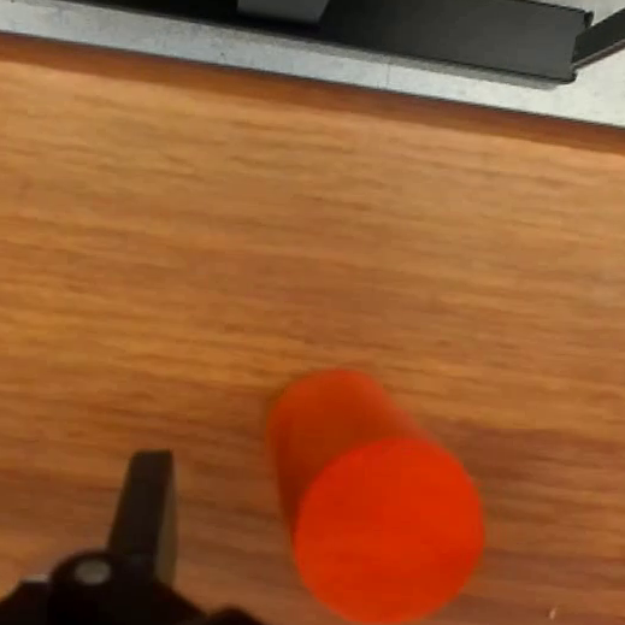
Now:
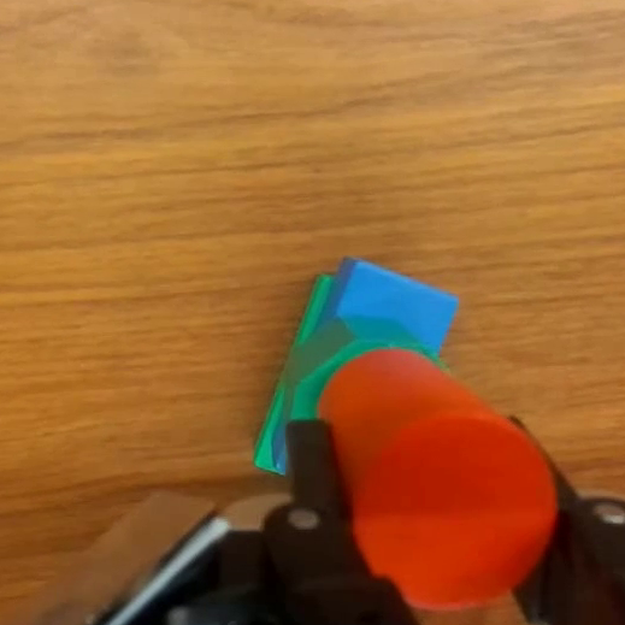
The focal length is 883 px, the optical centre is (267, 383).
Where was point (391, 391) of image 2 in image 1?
moved
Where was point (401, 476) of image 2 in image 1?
moved
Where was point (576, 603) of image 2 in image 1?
on the gripper
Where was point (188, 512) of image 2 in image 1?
on the gripper
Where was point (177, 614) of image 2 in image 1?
on the gripper
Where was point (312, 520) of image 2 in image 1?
on the gripper
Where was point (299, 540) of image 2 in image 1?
on the gripper
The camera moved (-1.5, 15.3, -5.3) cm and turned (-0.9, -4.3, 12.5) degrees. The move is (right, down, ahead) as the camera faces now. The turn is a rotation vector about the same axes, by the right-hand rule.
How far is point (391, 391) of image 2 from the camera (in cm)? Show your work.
In image 1: it moved, so can't triangulate
Depth: about 15.3 cm
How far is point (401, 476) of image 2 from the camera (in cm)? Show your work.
In image 1: it moved, so can't triangulate
Depth: about 13.3 cm
